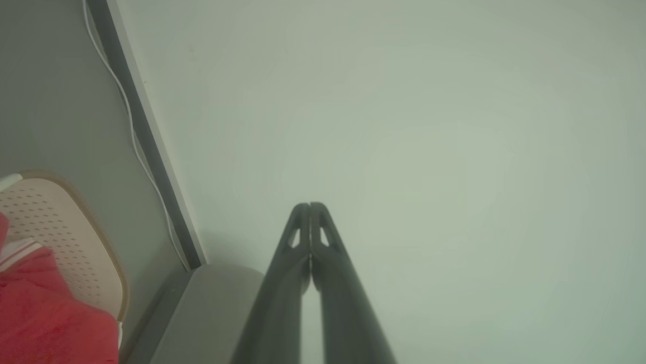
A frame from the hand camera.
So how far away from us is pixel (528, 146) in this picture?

72.7cm or so.

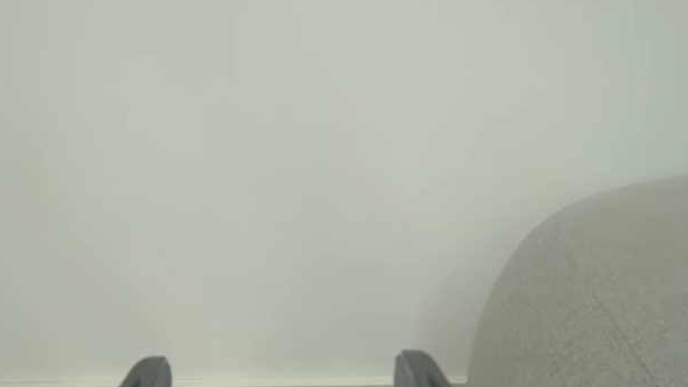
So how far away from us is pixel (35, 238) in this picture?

55.7cm or so.

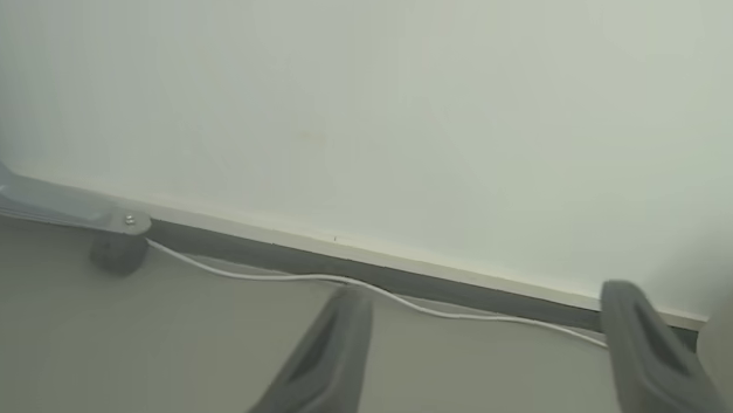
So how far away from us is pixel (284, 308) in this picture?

80.1cm or so.

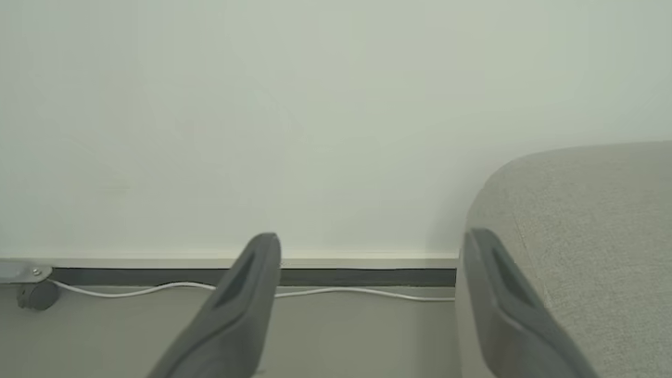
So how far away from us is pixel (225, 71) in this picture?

66.7cm or so.

